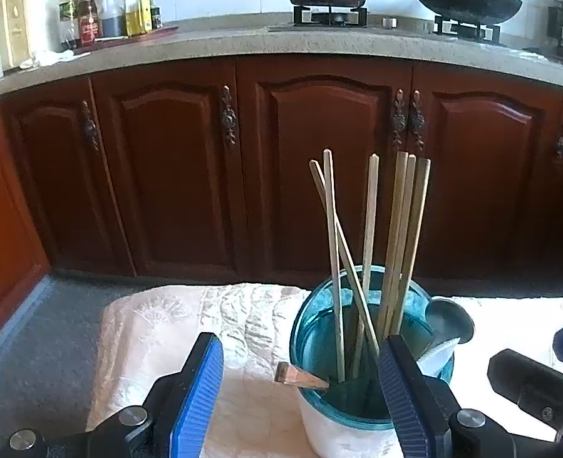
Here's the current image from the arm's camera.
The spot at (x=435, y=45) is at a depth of 0.722 m.
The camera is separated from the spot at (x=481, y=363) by 0.345 m.
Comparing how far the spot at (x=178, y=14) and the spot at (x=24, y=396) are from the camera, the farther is the spot at (x=178, y=14).
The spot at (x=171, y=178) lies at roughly 1.016 m from the camera.
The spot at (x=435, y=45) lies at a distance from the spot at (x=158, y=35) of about 0.794 m.
